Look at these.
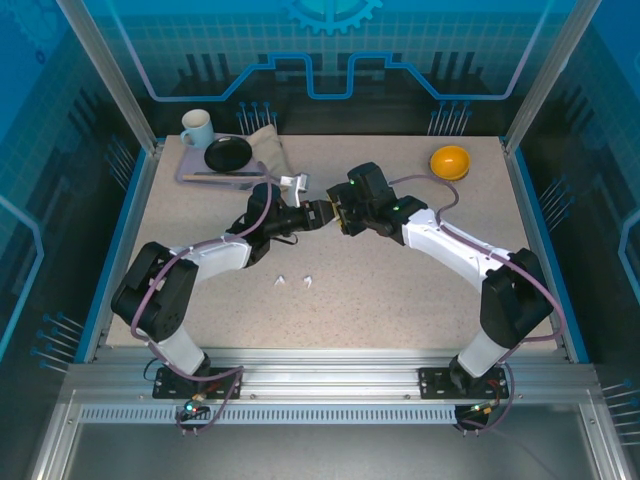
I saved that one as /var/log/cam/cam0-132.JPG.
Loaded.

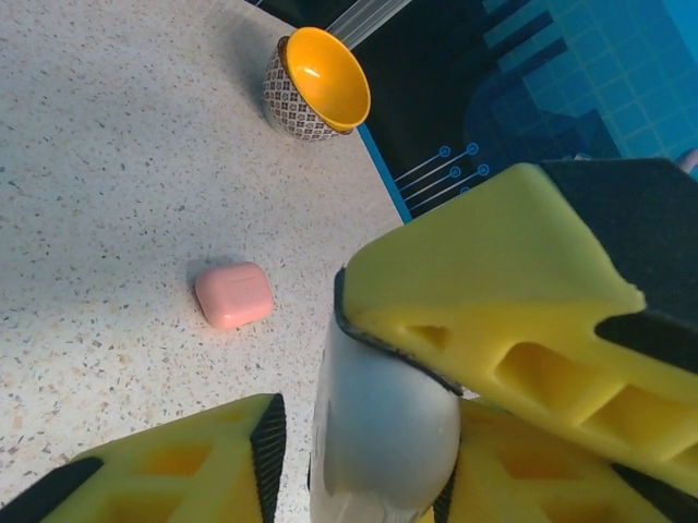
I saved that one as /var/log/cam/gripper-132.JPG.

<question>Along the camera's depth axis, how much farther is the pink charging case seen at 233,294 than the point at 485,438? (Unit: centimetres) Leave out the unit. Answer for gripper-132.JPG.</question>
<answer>21.9</answer>
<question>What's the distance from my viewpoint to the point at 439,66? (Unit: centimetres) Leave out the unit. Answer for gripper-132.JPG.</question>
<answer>65.3</answer>
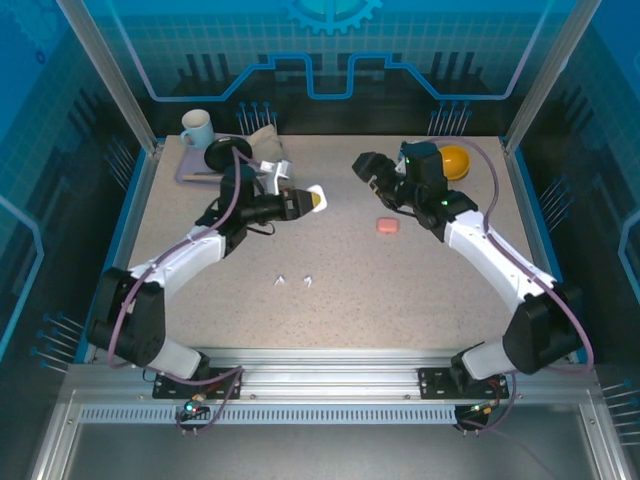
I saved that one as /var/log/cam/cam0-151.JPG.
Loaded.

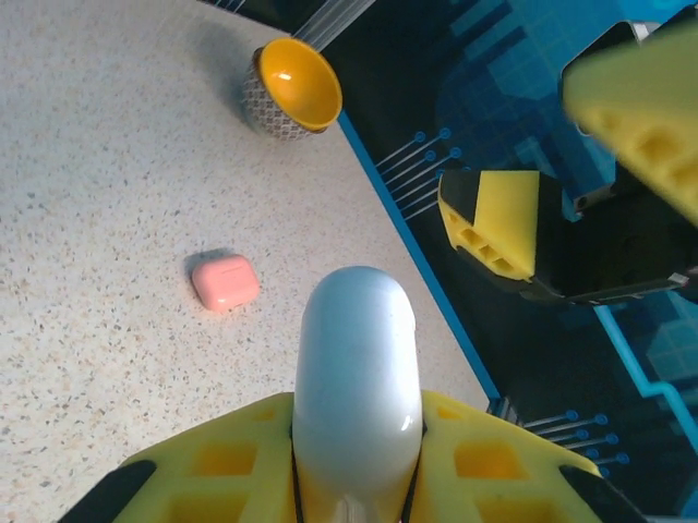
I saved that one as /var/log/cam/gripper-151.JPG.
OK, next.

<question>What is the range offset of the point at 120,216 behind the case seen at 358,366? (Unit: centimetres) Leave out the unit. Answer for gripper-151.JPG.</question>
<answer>26.3</answer>
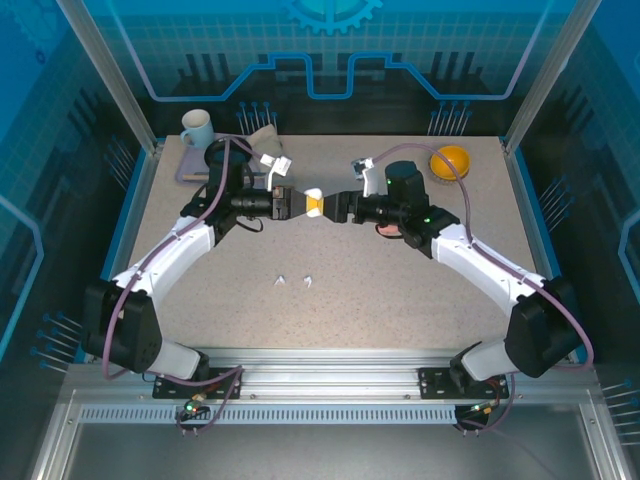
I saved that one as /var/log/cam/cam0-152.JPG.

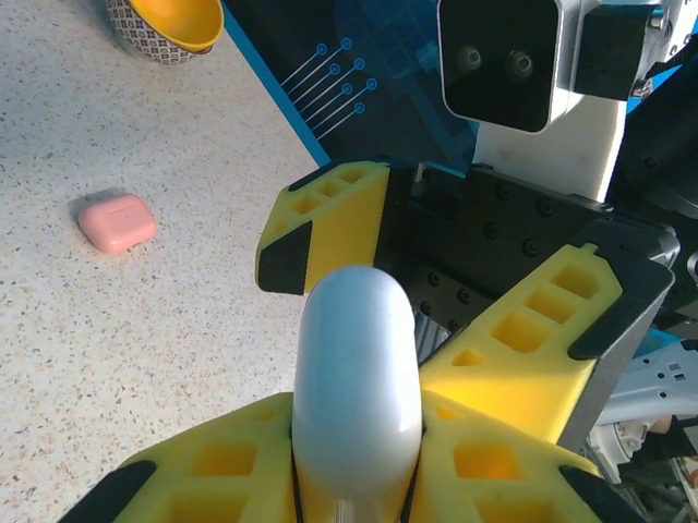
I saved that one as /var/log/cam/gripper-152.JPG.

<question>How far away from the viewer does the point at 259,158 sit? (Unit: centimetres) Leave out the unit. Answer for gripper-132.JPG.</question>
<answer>41.6</answer>
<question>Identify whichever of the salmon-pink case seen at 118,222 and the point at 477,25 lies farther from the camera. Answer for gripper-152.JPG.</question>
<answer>salmon-pink case seen at 118,222</answer>
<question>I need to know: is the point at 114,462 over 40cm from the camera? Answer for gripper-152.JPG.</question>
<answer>No</answer>
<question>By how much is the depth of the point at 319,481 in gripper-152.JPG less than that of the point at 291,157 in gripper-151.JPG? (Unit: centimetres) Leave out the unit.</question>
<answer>49.2</answer>
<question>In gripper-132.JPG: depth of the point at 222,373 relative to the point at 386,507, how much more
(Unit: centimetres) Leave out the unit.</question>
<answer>21.3</answer>
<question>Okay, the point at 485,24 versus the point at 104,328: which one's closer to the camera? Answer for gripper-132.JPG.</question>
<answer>point at 104,328</answer>
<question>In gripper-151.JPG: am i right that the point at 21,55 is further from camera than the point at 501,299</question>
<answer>No</answer>
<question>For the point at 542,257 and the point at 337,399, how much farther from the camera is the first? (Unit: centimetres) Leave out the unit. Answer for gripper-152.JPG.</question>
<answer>8.5</answer>
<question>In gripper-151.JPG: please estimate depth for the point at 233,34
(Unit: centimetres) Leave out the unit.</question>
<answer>57.3</answer>
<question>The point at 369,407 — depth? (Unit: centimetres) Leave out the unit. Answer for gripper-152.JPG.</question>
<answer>6.1</answer>
